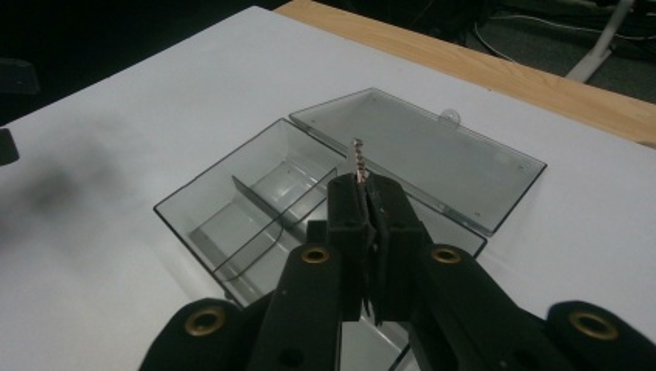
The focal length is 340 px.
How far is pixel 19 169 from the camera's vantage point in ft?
1.104

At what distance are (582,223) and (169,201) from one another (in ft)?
0.977

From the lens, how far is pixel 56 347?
22.0cm

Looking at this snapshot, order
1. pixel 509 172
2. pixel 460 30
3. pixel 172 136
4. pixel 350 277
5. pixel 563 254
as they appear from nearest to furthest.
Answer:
pixel 350 277 < pixel 563 254 < pixel 509 172 < pixel 172 136 < pixel 460 30

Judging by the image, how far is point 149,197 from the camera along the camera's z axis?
0.977ft

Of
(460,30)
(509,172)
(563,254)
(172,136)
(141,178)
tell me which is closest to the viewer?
(563,254)

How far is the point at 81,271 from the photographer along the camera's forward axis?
0.255 metres

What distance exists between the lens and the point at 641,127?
32.5 centimetres

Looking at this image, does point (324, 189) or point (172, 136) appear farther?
point (172, 136)

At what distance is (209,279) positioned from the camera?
0.242m

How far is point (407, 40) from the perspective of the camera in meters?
0.469

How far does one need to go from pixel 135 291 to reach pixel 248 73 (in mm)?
279

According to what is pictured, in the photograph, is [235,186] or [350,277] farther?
[235,186]

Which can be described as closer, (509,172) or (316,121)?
(509,172)

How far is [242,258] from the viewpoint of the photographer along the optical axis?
24.8 cm

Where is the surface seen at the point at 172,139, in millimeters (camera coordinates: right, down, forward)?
(-160, -47, 346)

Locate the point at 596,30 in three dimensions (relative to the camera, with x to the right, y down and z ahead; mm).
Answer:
(1239, -716, 1539)

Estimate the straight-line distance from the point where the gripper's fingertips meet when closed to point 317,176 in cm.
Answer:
18.2

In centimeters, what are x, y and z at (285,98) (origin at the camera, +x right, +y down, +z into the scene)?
(-4.7, -9.7, 37.5)

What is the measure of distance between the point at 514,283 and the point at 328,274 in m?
0.202

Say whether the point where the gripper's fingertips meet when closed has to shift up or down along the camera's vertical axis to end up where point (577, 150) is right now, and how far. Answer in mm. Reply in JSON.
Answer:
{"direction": "up", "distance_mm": 36}

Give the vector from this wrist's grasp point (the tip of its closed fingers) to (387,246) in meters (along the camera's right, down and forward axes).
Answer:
(0.005, 0.007, -0.037)

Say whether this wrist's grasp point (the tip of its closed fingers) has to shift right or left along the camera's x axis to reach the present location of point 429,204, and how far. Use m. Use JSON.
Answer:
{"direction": "right", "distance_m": 0.055}

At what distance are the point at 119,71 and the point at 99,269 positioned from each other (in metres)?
0.355

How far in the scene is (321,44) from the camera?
44.4 centimetres

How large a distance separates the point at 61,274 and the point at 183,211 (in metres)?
0.107

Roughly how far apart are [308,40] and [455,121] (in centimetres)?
23.8
